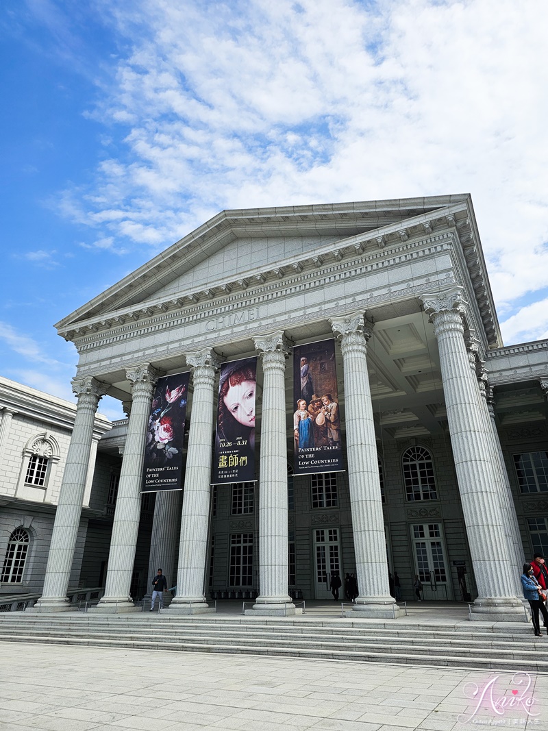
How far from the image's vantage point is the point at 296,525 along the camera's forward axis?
28562mm

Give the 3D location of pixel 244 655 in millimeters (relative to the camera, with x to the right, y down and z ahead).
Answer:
(-682, 6787, 11500)

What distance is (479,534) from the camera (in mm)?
13102

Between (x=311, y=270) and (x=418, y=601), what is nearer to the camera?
(x=311, y=270)

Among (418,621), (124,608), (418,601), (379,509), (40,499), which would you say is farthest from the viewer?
(40,499)

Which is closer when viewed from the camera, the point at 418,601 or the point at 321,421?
the point at 321,421

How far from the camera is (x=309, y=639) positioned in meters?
11.8

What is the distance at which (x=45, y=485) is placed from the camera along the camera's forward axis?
28047mm

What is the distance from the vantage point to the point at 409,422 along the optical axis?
2659 centimetres

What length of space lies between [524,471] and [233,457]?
1682 centimetres

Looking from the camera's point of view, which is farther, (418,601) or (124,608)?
(418,601)

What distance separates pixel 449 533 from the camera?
25219mm

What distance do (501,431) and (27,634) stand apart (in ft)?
76.0

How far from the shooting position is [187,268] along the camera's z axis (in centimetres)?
2205

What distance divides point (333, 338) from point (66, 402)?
19192 mm

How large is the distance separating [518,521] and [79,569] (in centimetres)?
2471

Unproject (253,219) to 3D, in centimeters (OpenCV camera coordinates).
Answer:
(-82, -590, 1984)

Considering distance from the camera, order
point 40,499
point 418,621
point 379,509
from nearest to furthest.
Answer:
point 418,621 < point 379,509 < point 40,499

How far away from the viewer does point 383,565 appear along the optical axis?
1402 cm

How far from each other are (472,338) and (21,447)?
23.4m

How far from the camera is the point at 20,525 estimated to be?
86.3ft

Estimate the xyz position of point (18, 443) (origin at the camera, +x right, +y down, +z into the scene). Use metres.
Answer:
(-13.81, 4.21, 26.50)

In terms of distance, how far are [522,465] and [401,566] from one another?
818 centimetres
